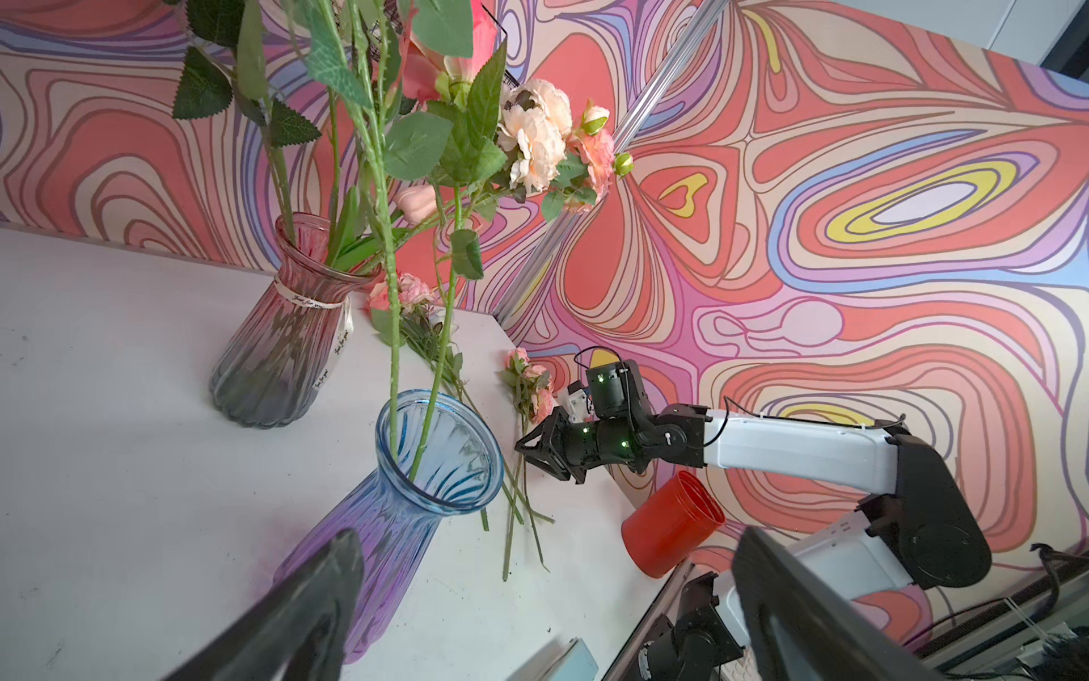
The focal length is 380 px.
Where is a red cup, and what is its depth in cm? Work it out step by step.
Position in the image: (671, 522)
Opposite edges: (631, 558), (709, 491)
Span in pixels = √((709 - 631)² + (558 - 491)²) = 103 px
Actual span ≈ 18.5 cm
Depth = focal length · actual span / span in pixels = 380 · 18.5 / 103 = 68.3 cm
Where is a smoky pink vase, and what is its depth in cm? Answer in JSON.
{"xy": [282, 353], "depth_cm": 39.2}
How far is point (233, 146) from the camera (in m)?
0.528
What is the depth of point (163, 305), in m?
0.466
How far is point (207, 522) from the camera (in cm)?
34.0
